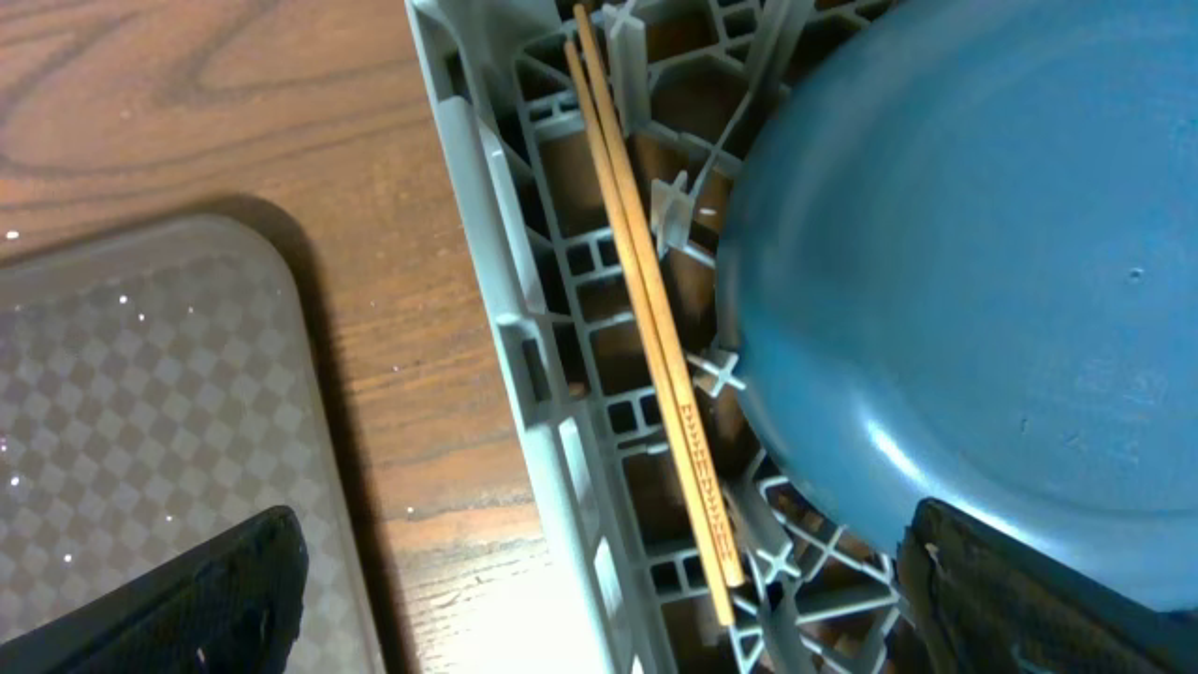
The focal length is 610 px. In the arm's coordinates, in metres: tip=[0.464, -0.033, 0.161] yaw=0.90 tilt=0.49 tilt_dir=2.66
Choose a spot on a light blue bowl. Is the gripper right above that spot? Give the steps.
Light blue bowl: at (959, 246)
Going straight down, the gripper lands at: (632, 441)
Gap right in the image ≈ 0.088 m
Gap up in the image ≈ 0.062 m
Image right, in the arm's axes = (cos(yaw), sin(yaw)) = (cos(0.90), sin(0.90)) = (0.622, 0.783)
Image up, in the arm's axes = (-sin(yaw), cos(yaw)) = (-0.783, 0.622)
Move = gap right × image right + gap up × image up = 0.088 × (0.622, 0.783) + 0.062 × (-0.783, 0.622) = (0.006, 0.107) m
Goal = tip + move = (0.464, -0.033) + (0.006, 0.107) = (0.470, 0.074) m
Length of the move = √(0.006² + 0.107²) = 0.107 m
Lined up (within 0.02 m)? 0.107 ≥ 0.02, so no
